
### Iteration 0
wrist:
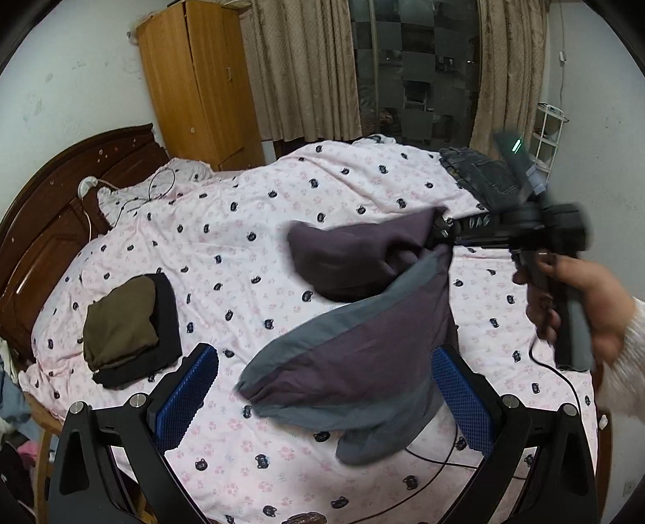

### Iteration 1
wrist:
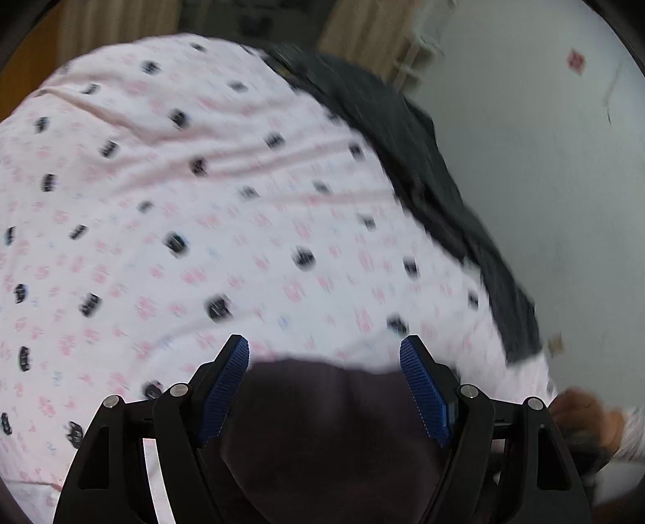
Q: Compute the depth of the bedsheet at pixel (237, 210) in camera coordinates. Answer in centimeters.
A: About 35.1 centimetres from the camera.
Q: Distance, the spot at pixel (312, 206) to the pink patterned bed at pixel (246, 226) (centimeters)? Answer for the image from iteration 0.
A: About 22.5 centimetres.
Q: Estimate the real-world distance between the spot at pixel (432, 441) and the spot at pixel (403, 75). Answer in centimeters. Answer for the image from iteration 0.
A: Straight line: 211.5 centimetres.
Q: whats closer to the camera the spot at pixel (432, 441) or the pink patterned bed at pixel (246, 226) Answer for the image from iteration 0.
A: Looks like the spot at pixel (432, 441).
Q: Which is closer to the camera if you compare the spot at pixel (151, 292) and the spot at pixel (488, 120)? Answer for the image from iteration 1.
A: Going with the spot at pixel (151, 292).
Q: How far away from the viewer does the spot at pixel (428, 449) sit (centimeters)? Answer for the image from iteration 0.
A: Maybe 35.5 centimetres.
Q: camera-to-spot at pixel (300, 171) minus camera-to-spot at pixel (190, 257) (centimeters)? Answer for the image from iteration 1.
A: Approximately 14.4 centimetres.
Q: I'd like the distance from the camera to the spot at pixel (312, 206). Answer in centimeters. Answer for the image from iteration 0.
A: The depth is 80.7 centimetres.
